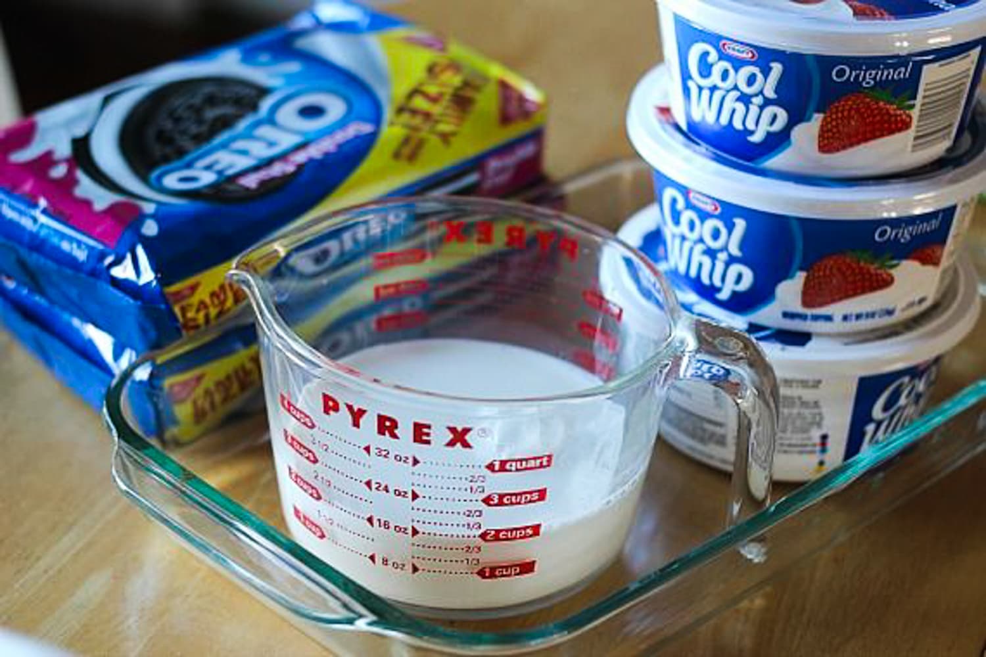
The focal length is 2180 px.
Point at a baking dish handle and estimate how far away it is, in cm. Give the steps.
Location: (234, 541)
Endpoints: (114, 458), (365, 625)
Size in the image = √((365 − 114)² + (625 − 458)²) = 301 px
Physical size ≈ 10.2 cm
Distance = focal length × physical size ÷ size in the image = 2180 × 10.2 ÷ 301 = 73.9 cm
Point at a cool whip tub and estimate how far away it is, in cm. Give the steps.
Location: (825, 380)
Endpoints: (662, 418), (973, 324)
Size in the image = √((973 − 662)² + (418 − 324)²) = 325 px
Physical size ≈ 11.8 cm
Distance = focal length × physical size ÷ size in the image = 2180 × 11.8 ÷ 325 = 79.2 cm
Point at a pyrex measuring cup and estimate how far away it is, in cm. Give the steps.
Location: (459, 445)
Endpoints: (261, 359), (770, 445)
Size in the image = √((770 − 261)² + (445 − 359)²) = 516 px
Physical size ≈ 17.5 cm
Distance = focal length × physical size ÷ size in the image = 2180 × 17.5 ÷ 516 = 73.9 cm
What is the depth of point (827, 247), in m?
0.760
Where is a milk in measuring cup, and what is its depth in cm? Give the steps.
Location: (457, 475)
Endpoints: (277, 460), (638, 493)
Size in the image = √((638 − 277)² + (493 − 460)²) = 363 px
Physical size ≈ 12.1 cm
Distance = focal length × physical size ÷ size in the image = 2180 × 12.1 ÷ 363 = 72.7 cm
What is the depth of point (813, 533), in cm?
77.5
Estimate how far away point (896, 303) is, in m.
0.782
